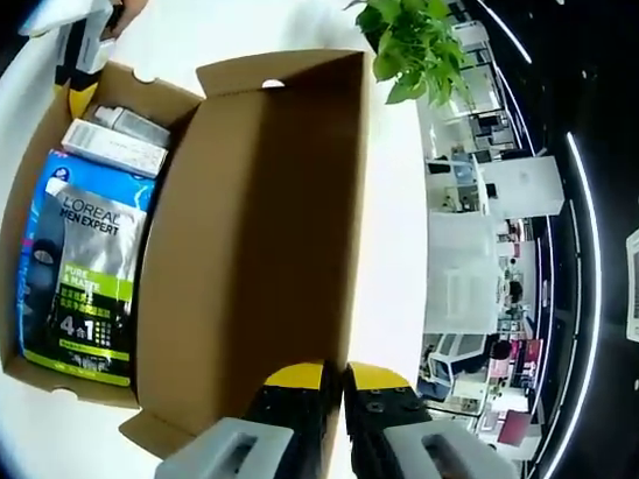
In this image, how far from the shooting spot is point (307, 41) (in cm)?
45.3

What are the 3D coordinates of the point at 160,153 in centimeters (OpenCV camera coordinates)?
(-15.6, -8.6, 19.4)

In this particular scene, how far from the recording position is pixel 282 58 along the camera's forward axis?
0.165 metres

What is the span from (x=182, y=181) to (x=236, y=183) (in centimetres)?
5.3

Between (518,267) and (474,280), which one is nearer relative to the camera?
(474,280)

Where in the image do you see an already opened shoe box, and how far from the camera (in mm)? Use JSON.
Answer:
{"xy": [188, 247], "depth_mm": 157}

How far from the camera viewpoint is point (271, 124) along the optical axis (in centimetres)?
17.7

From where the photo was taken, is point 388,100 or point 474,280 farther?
point 474,280

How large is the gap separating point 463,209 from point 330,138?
3.746 m

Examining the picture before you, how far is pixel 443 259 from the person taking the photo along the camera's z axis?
0.841 m

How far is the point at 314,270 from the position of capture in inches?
5.61

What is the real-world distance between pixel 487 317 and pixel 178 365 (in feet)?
3.082

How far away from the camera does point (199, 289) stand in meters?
0.148

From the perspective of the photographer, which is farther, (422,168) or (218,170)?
(422,168)

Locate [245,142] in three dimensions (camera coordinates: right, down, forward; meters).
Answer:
(-0.057, -0.075, 0.174)

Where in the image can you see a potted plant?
(414, 40)

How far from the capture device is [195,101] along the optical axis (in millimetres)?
201

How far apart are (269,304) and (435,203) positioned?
12.601ft

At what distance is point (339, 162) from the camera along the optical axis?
6.17 inches
